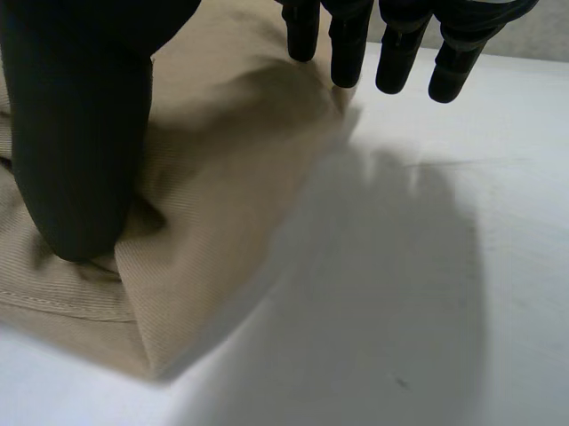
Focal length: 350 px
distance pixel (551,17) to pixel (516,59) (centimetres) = 6.9
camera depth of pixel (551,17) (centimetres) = 51.4
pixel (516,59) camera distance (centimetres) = 53.4
